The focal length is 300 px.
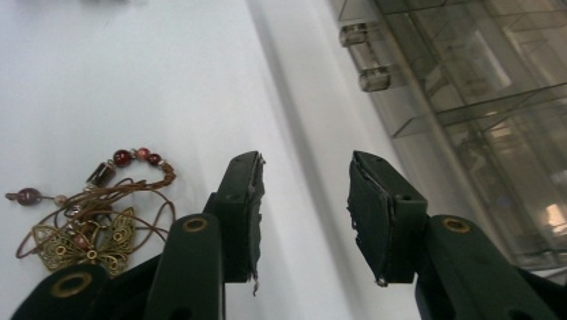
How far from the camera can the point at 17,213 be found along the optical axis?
0.163 metres

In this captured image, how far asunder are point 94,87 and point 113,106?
21mm

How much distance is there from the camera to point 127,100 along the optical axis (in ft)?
0.648

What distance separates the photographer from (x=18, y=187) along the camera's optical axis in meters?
0.168

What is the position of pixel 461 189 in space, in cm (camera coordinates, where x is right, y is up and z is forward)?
(12.2, -2.1, 20.4)

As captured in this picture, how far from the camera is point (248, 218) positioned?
77 mm

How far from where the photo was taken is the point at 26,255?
0.502 ft

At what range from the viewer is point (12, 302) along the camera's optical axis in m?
0.148

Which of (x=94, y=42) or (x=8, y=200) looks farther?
(x=94, y=42)

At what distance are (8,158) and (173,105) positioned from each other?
9.9 centimetres

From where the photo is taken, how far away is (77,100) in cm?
19.2

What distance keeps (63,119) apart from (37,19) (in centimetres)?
8.9

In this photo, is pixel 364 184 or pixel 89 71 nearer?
pixel 364 184

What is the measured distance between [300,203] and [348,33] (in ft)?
0.336

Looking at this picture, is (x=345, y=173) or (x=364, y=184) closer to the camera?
(x=364, y=184)

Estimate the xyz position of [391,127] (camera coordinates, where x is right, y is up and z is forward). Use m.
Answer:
(0.080, 0.024, 0.220)

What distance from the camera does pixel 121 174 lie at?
0.578 ft
